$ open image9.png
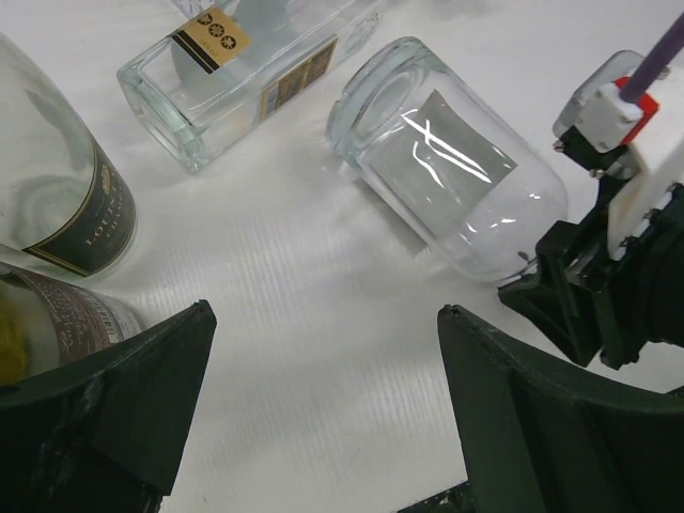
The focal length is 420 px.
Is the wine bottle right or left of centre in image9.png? Left
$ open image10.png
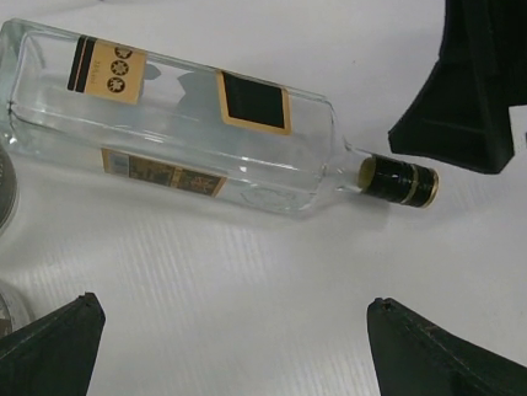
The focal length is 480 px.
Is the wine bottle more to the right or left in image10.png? Left
